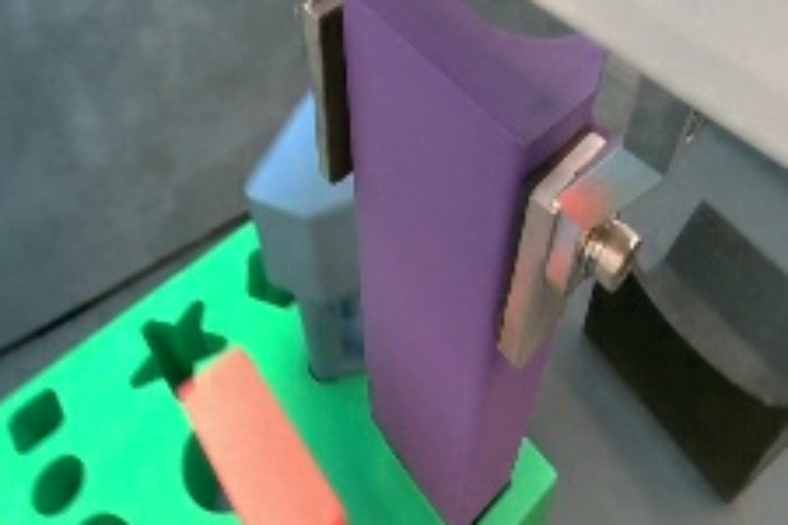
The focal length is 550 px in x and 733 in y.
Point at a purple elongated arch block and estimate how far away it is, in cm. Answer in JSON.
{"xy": [450, 110], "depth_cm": 12.2}
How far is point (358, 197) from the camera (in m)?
0.18
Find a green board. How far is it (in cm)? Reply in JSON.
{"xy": [92, 470], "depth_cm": 28.6}
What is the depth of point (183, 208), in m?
0.42
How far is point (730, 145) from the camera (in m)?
0.46
